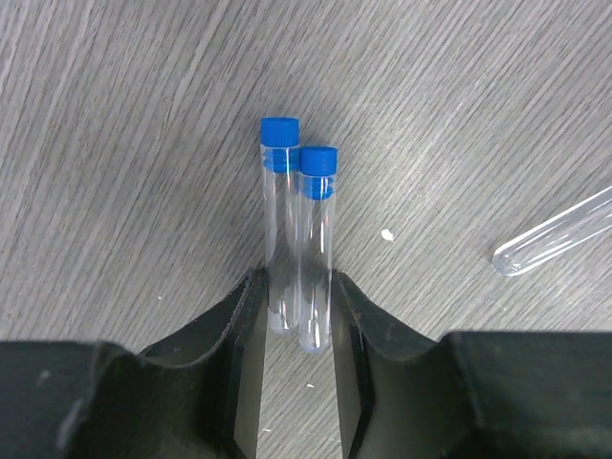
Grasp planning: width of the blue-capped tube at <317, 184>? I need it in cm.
I'd say 1.3 centimetres.

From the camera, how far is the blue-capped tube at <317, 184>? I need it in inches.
Somewhere near 5.1 inches.

